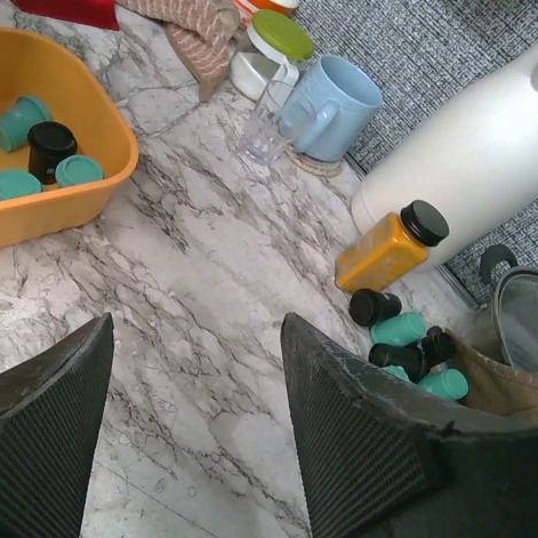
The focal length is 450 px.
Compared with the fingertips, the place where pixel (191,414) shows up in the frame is lower.
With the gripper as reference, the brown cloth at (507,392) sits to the right.
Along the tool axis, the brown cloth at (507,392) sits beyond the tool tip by 7.6 cm.
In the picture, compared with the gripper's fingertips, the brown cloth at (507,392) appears lower.
